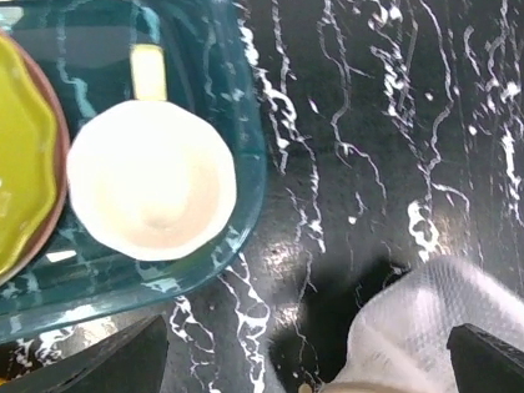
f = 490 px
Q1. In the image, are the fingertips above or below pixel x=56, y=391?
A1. Above

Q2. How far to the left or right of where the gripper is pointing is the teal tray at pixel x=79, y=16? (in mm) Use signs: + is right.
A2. -169

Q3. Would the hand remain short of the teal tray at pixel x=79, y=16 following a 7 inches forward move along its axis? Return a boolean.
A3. True

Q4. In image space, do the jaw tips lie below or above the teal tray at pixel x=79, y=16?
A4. Below

